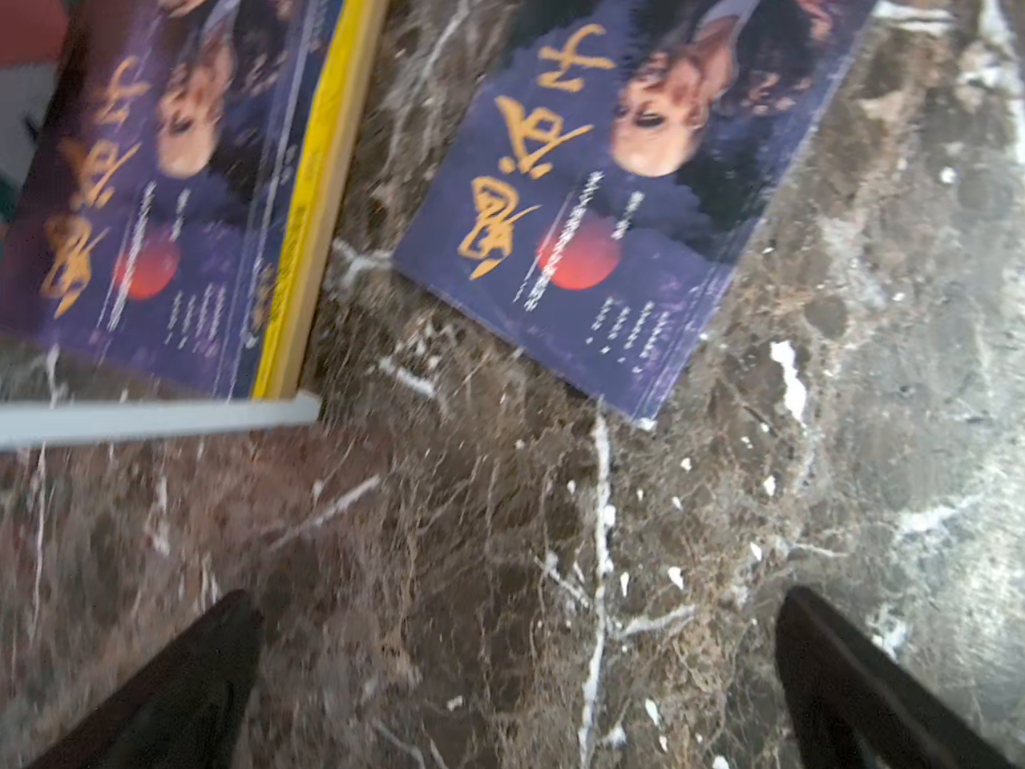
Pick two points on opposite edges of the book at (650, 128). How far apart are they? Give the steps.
Real size ≈ 14.4 cm
Opposite edges: (504, 53), (772, 191)
Apparent size = √((772 - 504)² + (191 - 53)²) = 301 px
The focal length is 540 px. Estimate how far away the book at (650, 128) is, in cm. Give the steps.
Distance = focal length × real size / apparent size = 540 × 14.4 / 301 = 25.8 cm
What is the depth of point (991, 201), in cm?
20.9
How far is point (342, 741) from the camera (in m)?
0.285
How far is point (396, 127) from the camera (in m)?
0.315
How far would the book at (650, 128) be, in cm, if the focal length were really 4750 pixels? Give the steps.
Distance = focal length × real size / apparent size = 4750 × 14.4 / 301 = 227.2 cm
